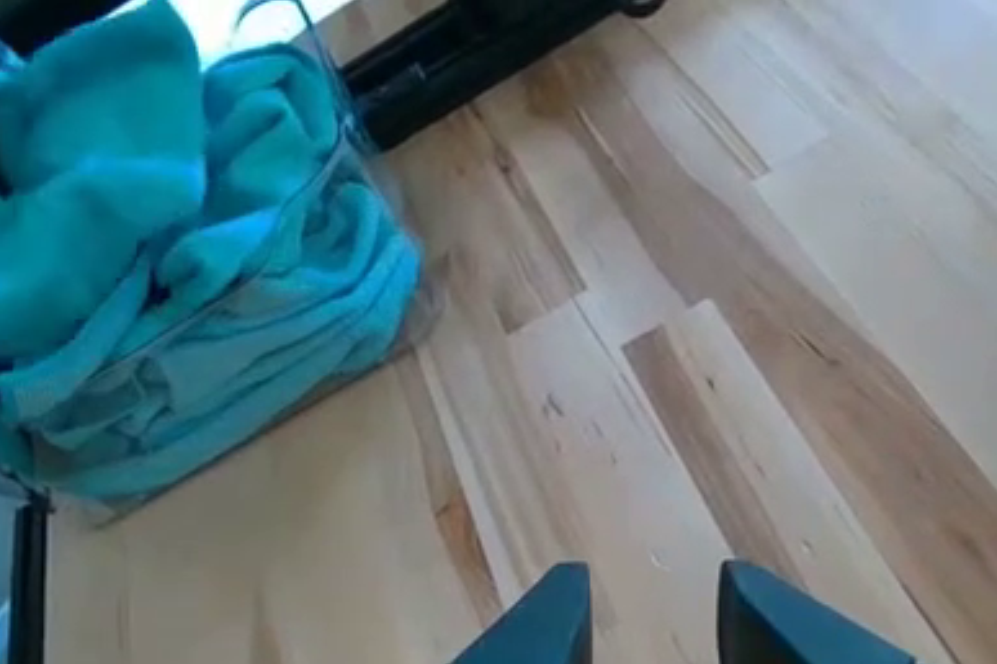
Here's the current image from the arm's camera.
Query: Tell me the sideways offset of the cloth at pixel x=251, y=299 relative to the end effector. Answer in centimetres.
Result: With respect to the gripper tips, the lateral displacement of the cloth at pixel x=251, y=299 is 15.4 centimetres to the left.
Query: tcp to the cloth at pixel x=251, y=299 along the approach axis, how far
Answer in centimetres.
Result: Along the gripper's pointing direction, the cloth at pixel x=251, y=299 lies ahead of the fingertips by 26.0 centimetres.
